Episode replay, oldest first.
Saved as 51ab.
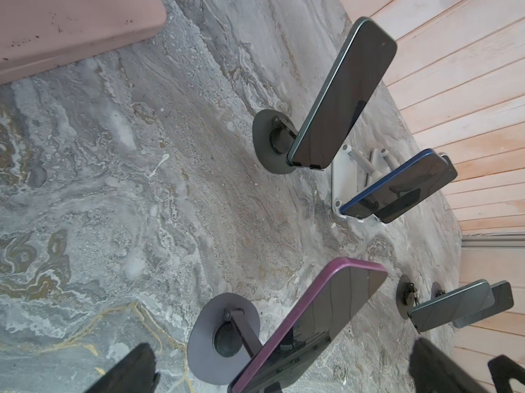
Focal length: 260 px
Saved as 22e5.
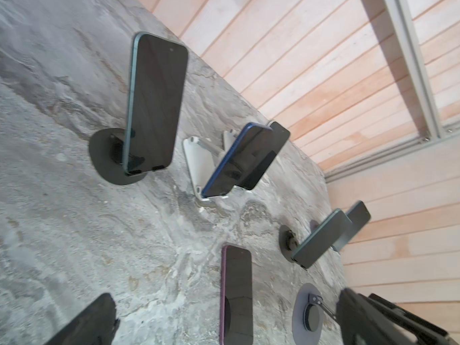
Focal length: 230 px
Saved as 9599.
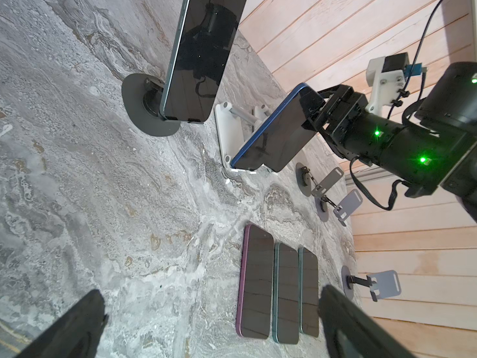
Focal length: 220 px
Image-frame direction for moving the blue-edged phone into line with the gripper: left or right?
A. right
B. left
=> B
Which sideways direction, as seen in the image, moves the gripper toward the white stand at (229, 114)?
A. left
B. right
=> B
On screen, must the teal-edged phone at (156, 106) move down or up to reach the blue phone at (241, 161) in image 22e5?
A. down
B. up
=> A
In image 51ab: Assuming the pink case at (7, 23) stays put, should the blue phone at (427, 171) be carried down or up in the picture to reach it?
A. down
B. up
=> B
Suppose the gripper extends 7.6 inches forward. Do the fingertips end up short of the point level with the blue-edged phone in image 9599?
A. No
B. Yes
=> B
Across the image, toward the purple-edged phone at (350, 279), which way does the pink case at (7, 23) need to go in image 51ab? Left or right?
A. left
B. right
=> B
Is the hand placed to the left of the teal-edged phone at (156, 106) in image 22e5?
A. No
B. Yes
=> A
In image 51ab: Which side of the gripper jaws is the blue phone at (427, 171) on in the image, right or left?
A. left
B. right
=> B
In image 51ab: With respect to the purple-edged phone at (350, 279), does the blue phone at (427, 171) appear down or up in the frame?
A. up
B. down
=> A
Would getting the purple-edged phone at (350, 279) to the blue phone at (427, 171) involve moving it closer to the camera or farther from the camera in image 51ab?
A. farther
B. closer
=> A
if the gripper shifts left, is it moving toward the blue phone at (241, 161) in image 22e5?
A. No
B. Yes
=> A
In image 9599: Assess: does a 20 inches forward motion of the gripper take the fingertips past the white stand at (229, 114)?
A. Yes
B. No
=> A
